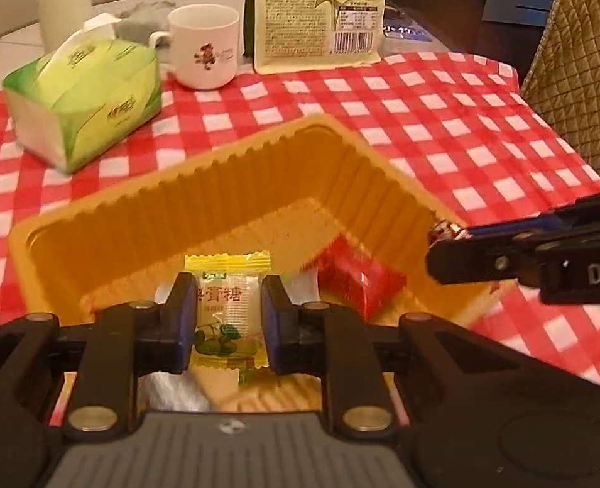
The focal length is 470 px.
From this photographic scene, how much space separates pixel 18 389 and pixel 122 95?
1.289 feet

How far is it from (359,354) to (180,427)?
0.037 meters

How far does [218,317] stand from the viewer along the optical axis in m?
0.141

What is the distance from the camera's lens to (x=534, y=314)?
35.8 centimetres

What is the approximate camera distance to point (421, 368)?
87 mm

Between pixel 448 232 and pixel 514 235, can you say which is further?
pixel 448 232

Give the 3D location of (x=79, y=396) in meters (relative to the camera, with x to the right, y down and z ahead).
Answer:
(-0.033, 0.025, 0.065)

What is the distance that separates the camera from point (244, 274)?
0.490 ft

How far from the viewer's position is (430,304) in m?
0.346

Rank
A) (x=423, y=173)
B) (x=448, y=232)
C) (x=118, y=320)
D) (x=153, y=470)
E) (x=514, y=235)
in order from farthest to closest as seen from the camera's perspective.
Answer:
(x=423, y=173)
(x=448, y=232)
(x=514, y=235)
(x=118, y=320)
(x=153, y=470)

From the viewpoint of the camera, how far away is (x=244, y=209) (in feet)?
1.237

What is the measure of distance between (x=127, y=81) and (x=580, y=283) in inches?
16.10

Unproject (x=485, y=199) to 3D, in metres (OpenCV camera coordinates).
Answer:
(0.191, -0.039, 0.450)

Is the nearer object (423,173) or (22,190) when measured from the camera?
(22,190)

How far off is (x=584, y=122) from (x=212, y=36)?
2.689ft

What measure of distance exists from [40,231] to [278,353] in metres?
0.241

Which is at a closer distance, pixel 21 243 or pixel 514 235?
pixel 514 235

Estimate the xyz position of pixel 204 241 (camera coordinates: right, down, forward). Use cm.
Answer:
(-7.5, -0.2, 36.6)

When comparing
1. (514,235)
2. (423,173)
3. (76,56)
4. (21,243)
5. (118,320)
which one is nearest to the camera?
(118,320)

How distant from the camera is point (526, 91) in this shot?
96.6cm

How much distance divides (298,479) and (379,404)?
0.065 ft

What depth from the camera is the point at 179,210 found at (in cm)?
33.8

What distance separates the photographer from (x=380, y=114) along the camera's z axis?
1.746ft
